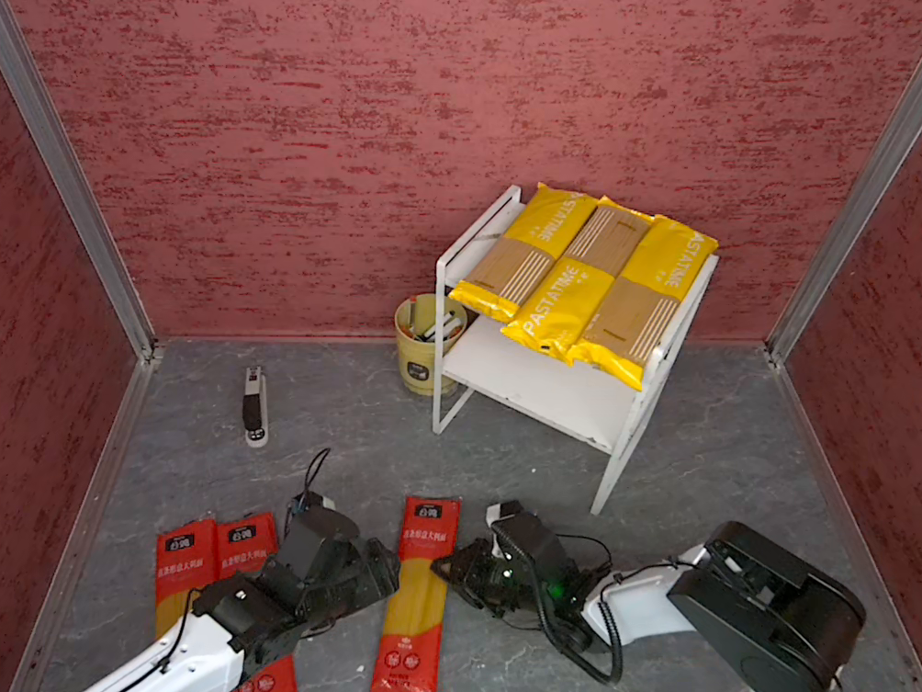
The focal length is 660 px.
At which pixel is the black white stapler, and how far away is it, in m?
(255, 384), 1.113 m
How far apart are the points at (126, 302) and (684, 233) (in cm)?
92.6
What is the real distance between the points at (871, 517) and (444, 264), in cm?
77.2
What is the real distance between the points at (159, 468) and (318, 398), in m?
0.279
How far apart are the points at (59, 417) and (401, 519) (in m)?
0.536
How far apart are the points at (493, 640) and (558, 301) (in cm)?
45.3
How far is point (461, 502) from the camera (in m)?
0.992
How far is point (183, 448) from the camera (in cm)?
108.3
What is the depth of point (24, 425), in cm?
90.1
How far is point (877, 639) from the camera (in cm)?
89.9
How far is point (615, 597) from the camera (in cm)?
65.0
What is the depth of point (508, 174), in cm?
99.3
